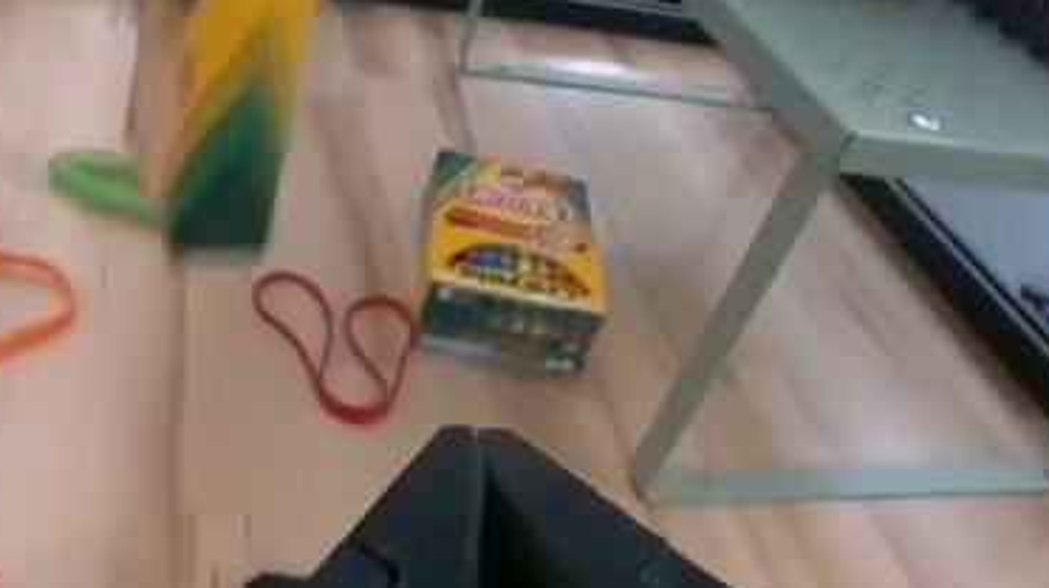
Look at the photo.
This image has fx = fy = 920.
The box near column 513, row 272 — how wide is it in reality?
74 millimetres
Report the depth value at the box near column 513, row 272.
373 millimetres
